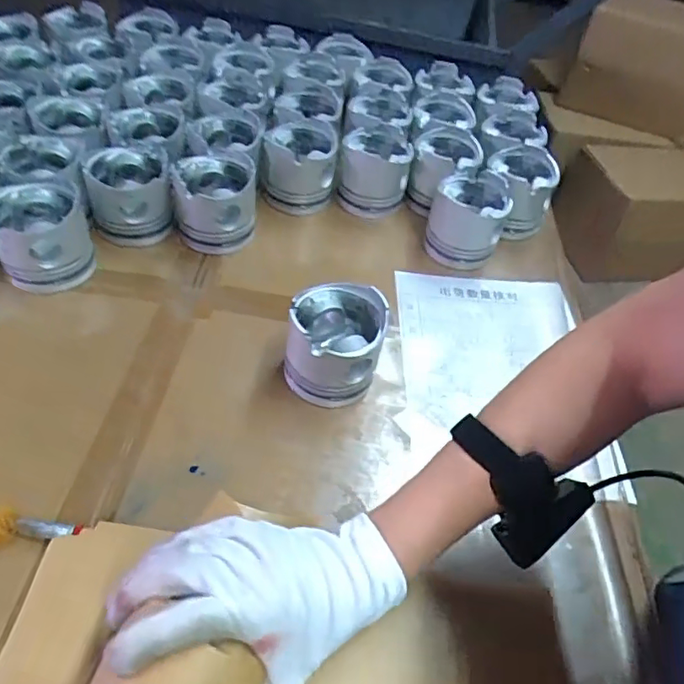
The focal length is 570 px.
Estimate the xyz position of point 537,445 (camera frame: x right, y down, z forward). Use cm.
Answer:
(12.4, 6.5, 36.2)

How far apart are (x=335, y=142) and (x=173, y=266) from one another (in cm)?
27.3

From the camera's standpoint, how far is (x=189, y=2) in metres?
2.36

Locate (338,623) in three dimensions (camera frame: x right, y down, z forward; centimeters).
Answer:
(-0.2, 17.0, 34.4)

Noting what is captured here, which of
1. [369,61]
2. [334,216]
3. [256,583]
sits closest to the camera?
[256,583]

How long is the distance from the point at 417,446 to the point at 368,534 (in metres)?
0.18

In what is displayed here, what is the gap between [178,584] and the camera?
0.33 metres

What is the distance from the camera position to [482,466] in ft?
1.21

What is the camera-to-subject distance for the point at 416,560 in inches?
14.01

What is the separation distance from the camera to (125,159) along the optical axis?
70.2cm

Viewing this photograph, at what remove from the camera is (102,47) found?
0.92 m

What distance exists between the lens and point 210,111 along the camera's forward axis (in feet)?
2.64

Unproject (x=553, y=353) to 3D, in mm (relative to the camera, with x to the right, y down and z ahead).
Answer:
(147, 8, 398)

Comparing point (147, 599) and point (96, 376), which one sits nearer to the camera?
point (147, 599)

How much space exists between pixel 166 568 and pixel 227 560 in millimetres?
36

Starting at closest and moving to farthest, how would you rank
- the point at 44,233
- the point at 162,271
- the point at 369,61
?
the point at 44,233
the point at 162,271
the point at 369,61

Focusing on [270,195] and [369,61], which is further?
[369,61]

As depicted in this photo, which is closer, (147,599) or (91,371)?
(147,599)

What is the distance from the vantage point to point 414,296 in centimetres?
70.9

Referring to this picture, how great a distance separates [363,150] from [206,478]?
0.49 meters

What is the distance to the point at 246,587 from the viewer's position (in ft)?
1.07

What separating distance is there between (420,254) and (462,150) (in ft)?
0.55

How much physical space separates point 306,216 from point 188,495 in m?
0.44
